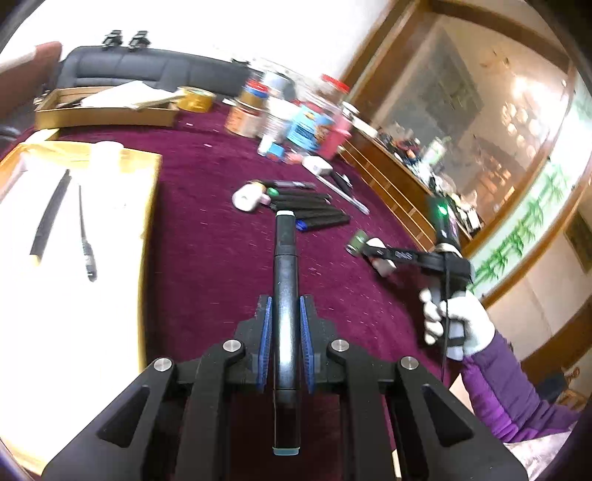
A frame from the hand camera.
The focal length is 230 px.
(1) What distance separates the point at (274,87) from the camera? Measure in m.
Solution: ~0.540 m.
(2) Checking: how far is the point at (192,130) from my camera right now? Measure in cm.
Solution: ~41.5 cm.
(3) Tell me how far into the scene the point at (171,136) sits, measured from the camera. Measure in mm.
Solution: ~360 mm.
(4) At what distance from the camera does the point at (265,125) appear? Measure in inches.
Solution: ~20.2 in.
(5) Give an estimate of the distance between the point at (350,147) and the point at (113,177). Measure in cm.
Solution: ~140.9 cm.
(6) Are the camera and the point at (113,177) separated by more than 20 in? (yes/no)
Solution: No.
